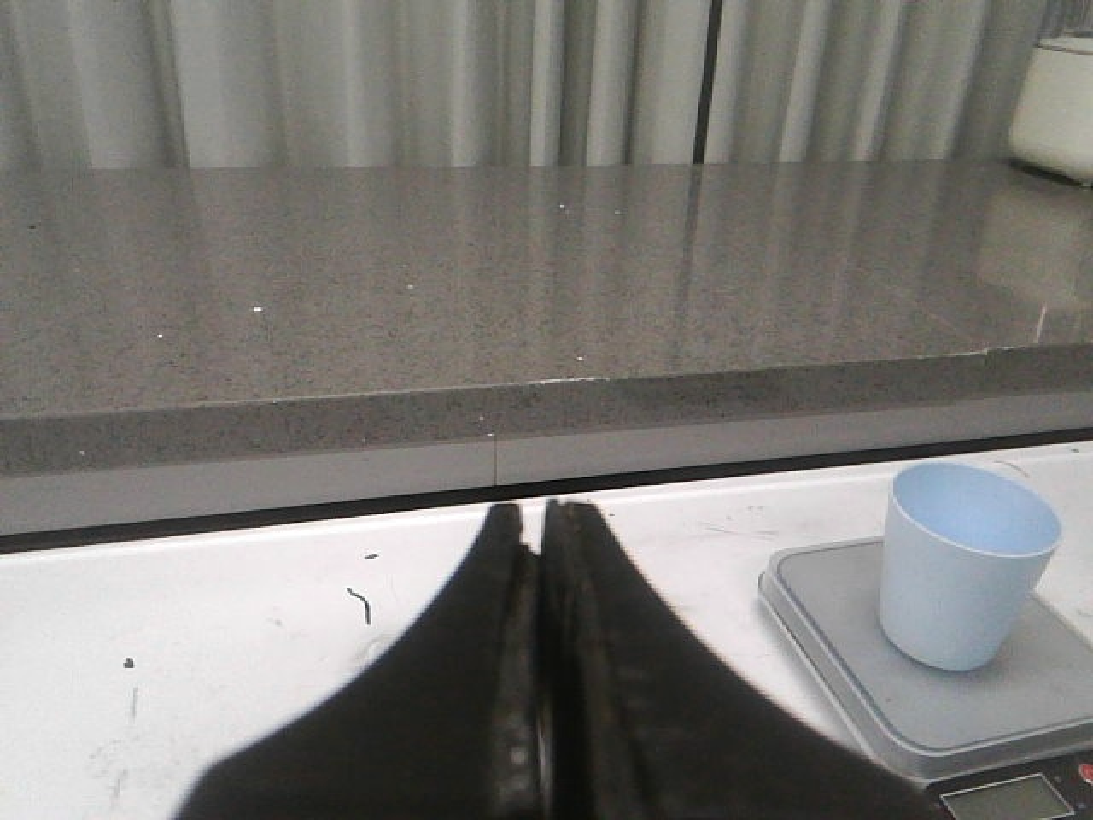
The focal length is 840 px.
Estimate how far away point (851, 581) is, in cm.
47.5
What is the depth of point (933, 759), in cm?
37.8
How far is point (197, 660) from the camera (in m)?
0.46
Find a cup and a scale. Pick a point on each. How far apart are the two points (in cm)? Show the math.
Cup: at (958, 614), depth ~ 39.4 cm
Scale: at (996, 738), depth ~ 38.6 cm
Difference across the image ~ 5.6 cm
Depth difference = 39.4 - 38.6 = 0.8 cm
Distance = sqrt(difference across the image**2 + depth difference**2) = sqrt(5.6**2 + 0.8**2) = 5.7 cm
